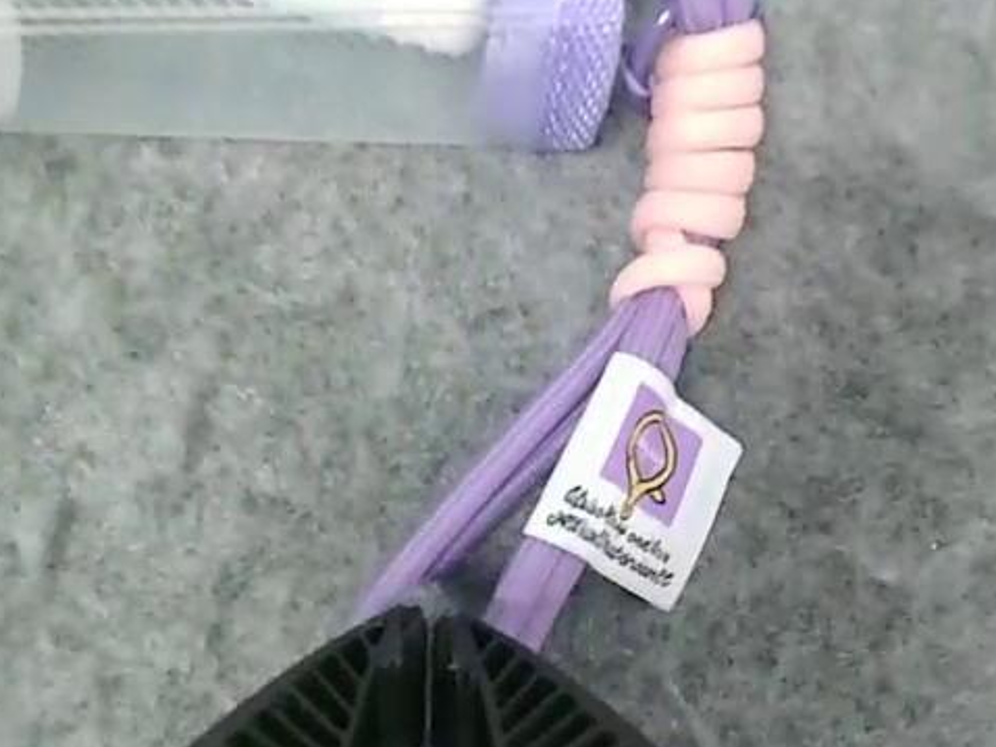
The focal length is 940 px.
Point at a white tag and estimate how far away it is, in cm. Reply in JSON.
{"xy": [637, 485], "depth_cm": 13.8}
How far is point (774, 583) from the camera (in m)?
0.145
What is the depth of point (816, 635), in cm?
14.5
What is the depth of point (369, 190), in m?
0.145
